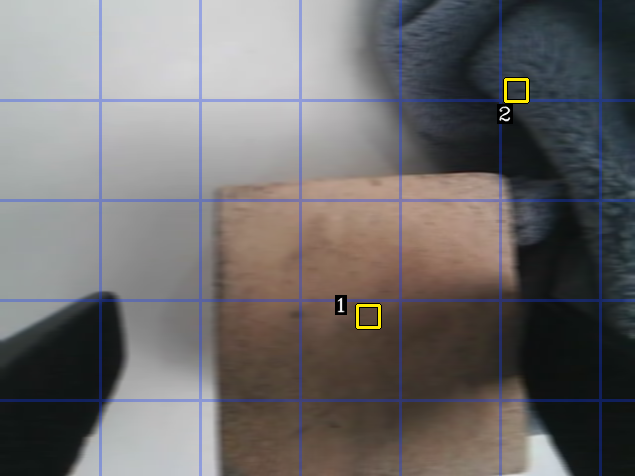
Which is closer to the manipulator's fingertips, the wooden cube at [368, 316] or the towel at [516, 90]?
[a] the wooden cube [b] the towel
[a] the wooden cube
